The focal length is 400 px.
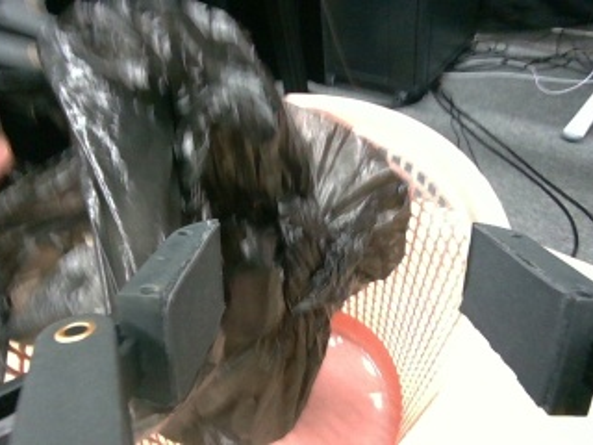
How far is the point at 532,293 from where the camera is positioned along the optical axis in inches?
2.93

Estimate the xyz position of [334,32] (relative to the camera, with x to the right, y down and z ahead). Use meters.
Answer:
(0.165, -0.815, 1.718)

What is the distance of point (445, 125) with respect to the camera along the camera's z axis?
168.6 cm

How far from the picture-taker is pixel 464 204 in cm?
21.2

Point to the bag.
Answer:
(258, 186)

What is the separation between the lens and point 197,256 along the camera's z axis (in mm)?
84

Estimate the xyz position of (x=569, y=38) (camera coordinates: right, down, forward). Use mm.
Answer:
(1267, -855, 1811)

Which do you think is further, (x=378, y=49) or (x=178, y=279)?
(x=378, y=49)

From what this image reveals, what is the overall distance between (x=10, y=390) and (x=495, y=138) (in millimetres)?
1773

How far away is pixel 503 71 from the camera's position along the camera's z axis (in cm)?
189.2

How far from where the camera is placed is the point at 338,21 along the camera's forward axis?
1669 mm

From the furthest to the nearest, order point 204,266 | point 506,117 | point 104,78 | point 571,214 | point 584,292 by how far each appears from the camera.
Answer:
point 506,117 > point 571,214 > point 104,78 > point 204,266 > point 584,292

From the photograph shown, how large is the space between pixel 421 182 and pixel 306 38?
1.698 meters

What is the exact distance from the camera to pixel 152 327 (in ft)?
0.225

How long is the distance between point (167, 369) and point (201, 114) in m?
0.108

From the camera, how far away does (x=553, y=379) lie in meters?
0.069

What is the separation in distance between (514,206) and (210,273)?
1457 millimetres

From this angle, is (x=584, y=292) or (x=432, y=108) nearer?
(x=584, y=292)
